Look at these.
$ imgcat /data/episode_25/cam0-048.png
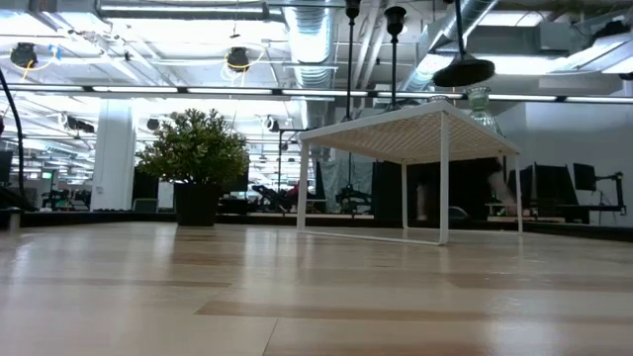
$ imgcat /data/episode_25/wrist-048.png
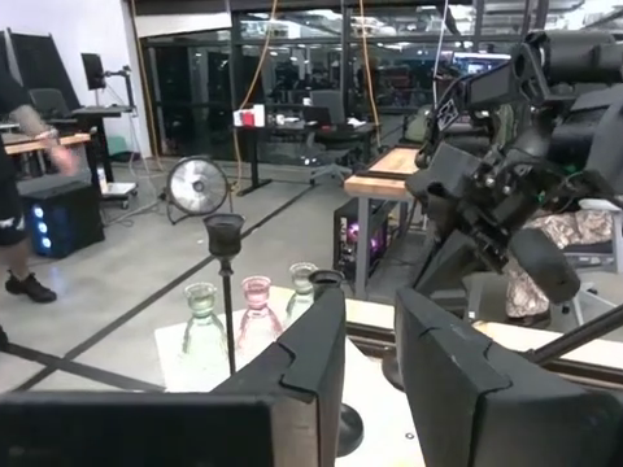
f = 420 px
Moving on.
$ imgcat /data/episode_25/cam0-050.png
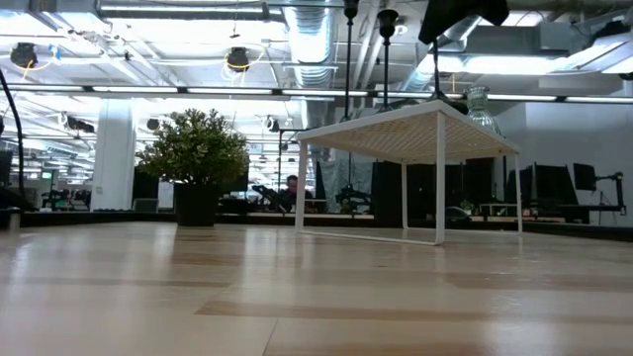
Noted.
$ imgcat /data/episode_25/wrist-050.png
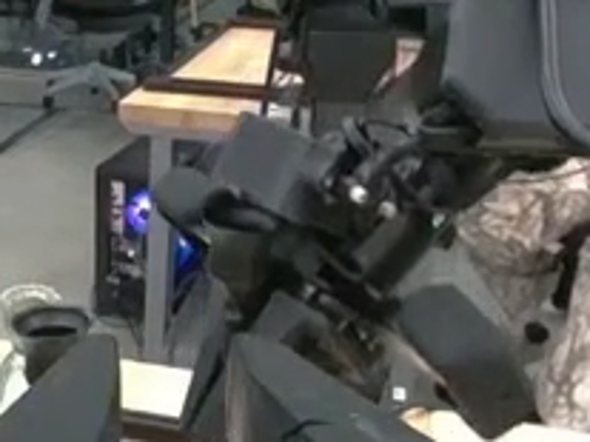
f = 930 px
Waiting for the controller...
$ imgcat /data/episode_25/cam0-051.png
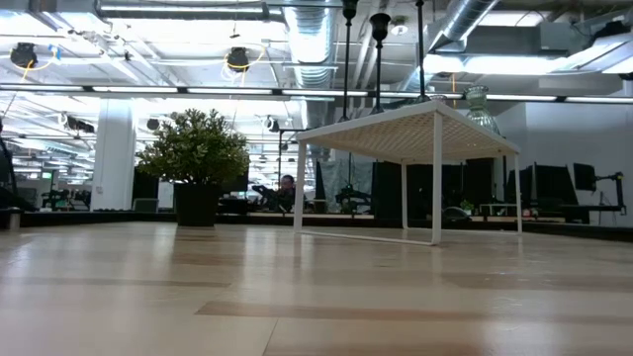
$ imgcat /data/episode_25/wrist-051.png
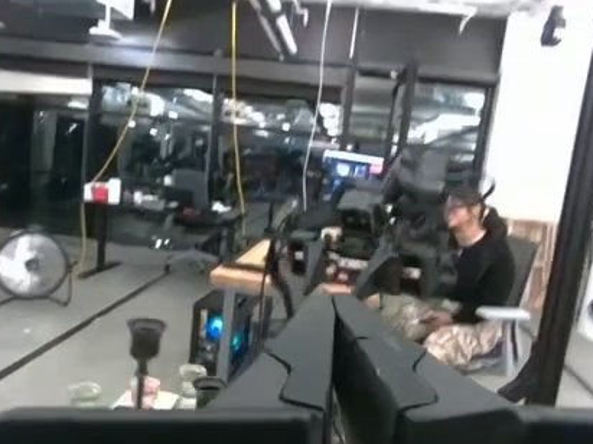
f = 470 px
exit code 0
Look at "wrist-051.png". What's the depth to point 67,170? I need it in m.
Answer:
around 4.82 metres
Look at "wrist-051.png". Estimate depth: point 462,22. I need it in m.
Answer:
around 4.25 metres
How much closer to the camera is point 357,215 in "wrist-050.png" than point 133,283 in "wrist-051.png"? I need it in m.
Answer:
4.03 metres
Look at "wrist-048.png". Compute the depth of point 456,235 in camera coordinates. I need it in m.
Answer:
around 0.37 metres
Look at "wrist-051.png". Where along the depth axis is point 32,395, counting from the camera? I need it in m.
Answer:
around 2.40 metres
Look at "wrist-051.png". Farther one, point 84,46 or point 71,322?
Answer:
point 84,46
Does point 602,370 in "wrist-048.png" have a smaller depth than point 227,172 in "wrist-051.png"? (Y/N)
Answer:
Y
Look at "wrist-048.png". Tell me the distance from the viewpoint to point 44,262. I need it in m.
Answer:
around 3.23 metres
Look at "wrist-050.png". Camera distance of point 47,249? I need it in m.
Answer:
around 3.25 metres
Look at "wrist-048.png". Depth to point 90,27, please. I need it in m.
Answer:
around 4.92 metres
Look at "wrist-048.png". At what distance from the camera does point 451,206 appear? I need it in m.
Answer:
around 0.36 metres
